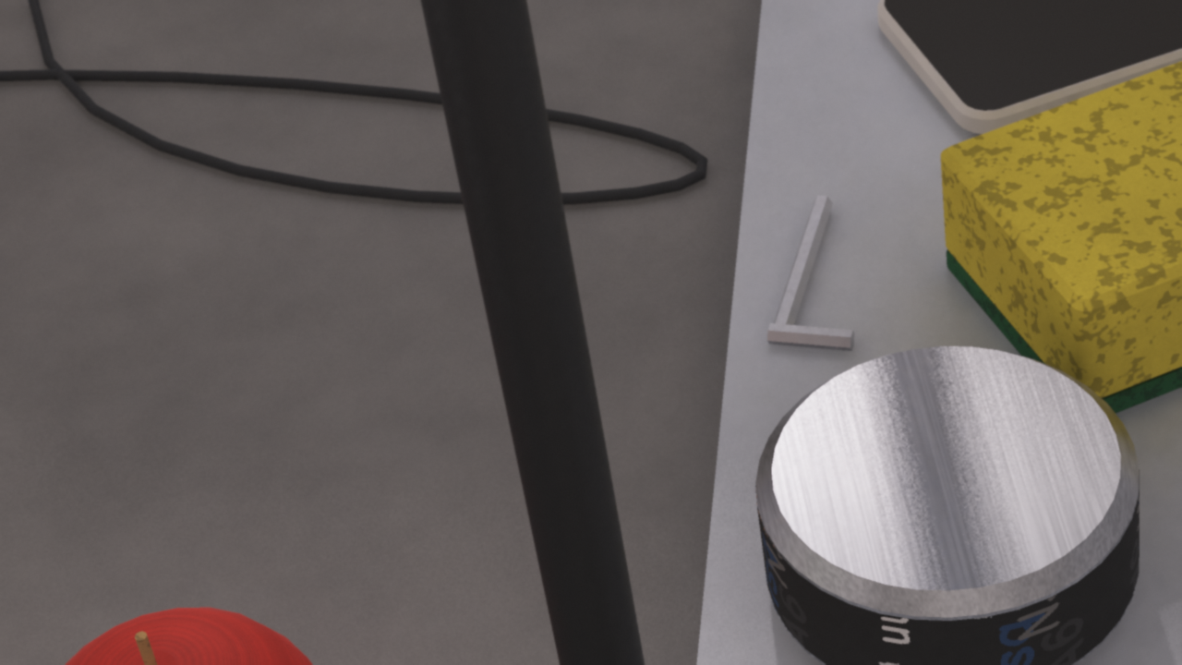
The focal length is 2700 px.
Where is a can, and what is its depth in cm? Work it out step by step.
Position in the image: (950, 513)
Opposite edges: (757, 505), (1139, 505)
Size in pixels = 1139 - 757 = 382 px
Real size: about 8.3 cm
Distance from the camera = focal length * real size / size in pixels = 2700 * 8.3 / 382 = 58.7 cm
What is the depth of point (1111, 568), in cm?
58.4
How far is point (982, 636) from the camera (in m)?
0.575
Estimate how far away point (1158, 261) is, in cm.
63.4
